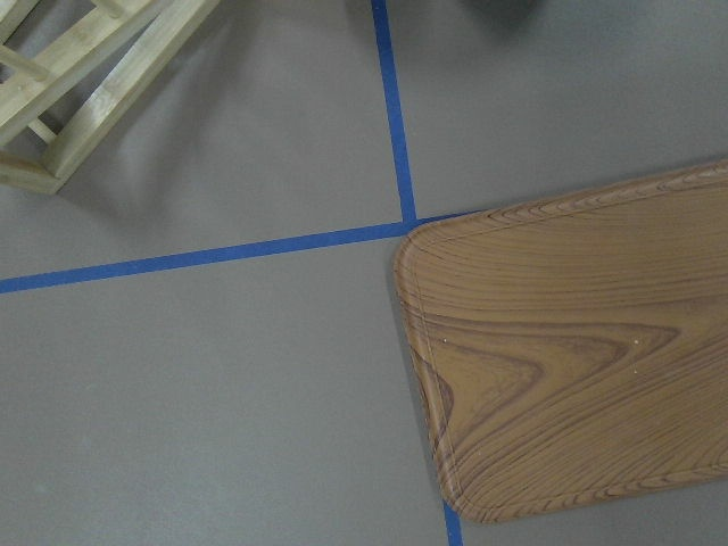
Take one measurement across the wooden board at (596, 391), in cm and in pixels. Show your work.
True span ~ 21.1 cm
Opposite edges: (557, 199), (618, 496)
Apparent span = sqrt((618 - 557)**2 + (496 - 199)**2) = 303 px
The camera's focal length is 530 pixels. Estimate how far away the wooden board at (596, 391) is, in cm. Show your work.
Distance from the camera = focal length * true span / apparent span = 530 * 21.1 / 303 = 36.9 cm
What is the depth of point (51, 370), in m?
0.397
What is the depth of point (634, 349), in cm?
36.5
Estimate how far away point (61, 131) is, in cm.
37.2
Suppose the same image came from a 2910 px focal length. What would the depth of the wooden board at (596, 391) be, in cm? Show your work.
Distance from the camera = focal length * true span / apparent span = 2910 * 21.1 / 303 = 202.6 cm
